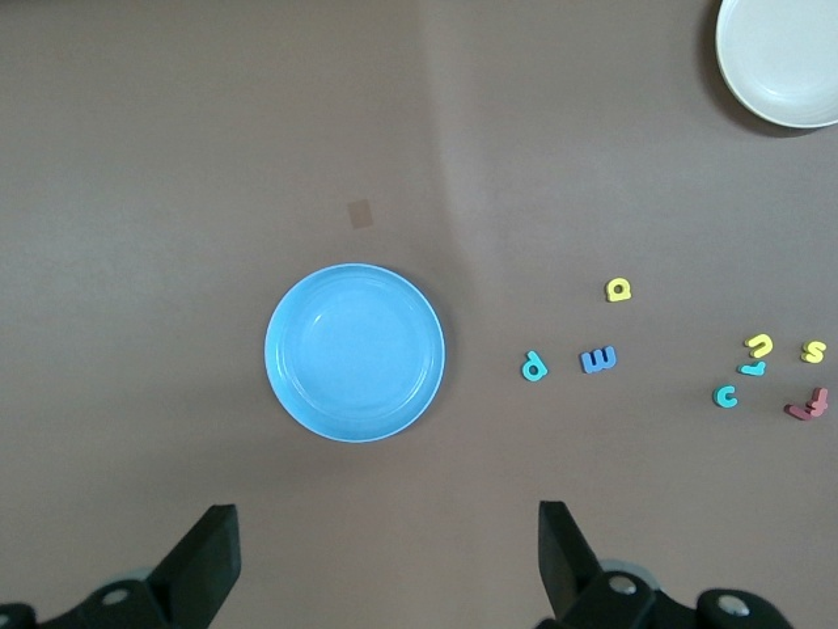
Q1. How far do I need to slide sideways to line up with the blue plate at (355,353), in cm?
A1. 6.7 centimeters to the left, approximately.

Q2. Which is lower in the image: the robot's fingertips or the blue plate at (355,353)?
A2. In the image, the robot's fingertips appear lower than the blue plate at (355,353).

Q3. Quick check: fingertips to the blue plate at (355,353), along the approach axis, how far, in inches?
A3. About 16.2 inches.

